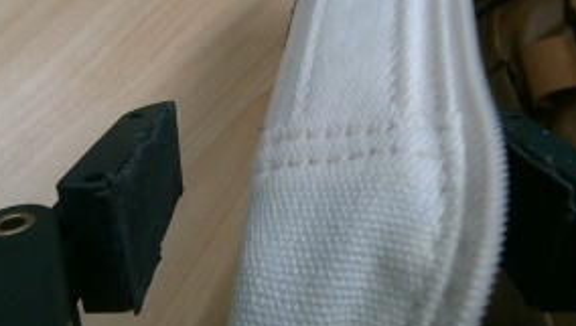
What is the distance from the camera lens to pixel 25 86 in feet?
0.53

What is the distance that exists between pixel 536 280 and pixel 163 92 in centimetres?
15.0

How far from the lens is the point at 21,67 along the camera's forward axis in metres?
0.16

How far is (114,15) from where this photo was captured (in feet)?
0.64

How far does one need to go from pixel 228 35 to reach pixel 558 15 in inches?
5.56

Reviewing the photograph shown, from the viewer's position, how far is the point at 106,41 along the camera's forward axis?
0.18 metres

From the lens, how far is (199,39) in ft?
0.68

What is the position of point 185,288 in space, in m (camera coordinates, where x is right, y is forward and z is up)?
(-0.034, 0.146, -0.041)

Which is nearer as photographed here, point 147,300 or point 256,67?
point 147,300

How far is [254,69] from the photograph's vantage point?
0.21 m

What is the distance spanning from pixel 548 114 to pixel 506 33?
0.148 feet

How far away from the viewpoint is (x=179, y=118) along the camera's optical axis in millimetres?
179

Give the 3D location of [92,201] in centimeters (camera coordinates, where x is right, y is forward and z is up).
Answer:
(-3.2, 7.2, -0.6)

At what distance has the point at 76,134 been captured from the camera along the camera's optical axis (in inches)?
6.25

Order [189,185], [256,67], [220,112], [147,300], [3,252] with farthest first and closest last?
[256,67] > [220,112] > [189,185] > [147,300] > [3,252]

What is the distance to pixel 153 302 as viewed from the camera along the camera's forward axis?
140 millimetres

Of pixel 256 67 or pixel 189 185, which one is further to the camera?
pixel 256 67

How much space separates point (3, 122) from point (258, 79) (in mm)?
105

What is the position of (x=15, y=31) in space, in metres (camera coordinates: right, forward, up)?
(-0.108, 0.170, 0.052)

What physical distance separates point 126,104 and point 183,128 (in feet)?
0.08

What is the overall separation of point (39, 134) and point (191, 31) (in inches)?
3.38

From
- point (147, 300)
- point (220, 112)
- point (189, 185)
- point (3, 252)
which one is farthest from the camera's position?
point (220, 112)
